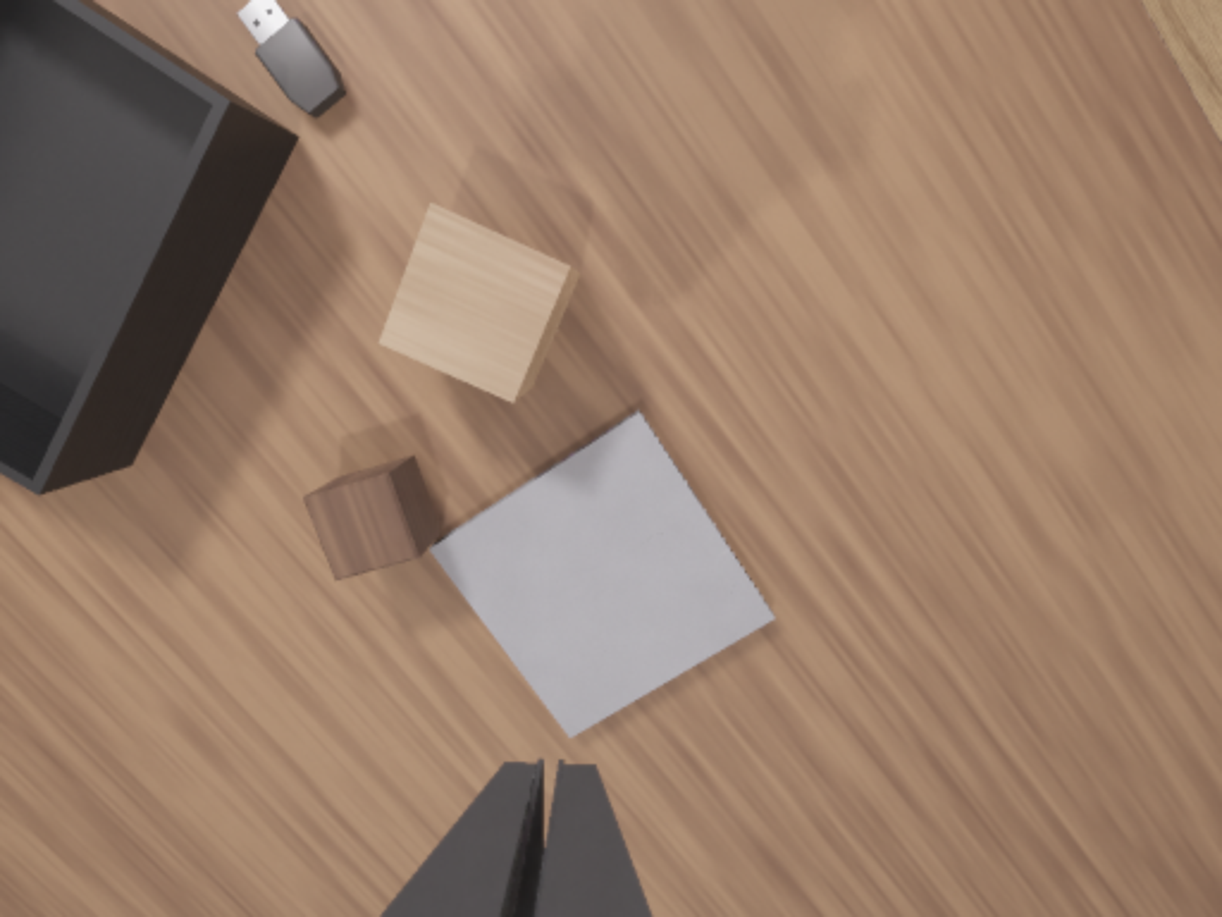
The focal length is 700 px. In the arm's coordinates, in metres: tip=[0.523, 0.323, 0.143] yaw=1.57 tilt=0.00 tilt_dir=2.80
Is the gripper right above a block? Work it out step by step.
Block: pixel (373, 517)
Going straight down, the gripper lands at: (595, 519)
Gap right in the image ≈ -0.070 m
Gap up in the image ≈ 0.007 m
Image right, in the arm's axes = (cos(yaw), sin(yaw)) = (cos(1.57), sin(1.57)) = (0.001, 1.000)
Image up, in the arm's axes = (-sin(yaw), cos(yaw)) = (-1.000, 0.001)
Move = gap right × image right + gap up × image up = -0.070 × (0.001, 1.000) + 0.007 × (-1.000, 0.001) = (-0.007, -0.070) m
New position = tip + move = (0.523, 0.323) + (-0.007, -0.070) = (0.516, 0.253) m
Length of the move = √((-0.007)² + (-0.070)²) = 0.070 m
Lined up (within 0.02 m)? 0.070 ≥ 0.02, so no
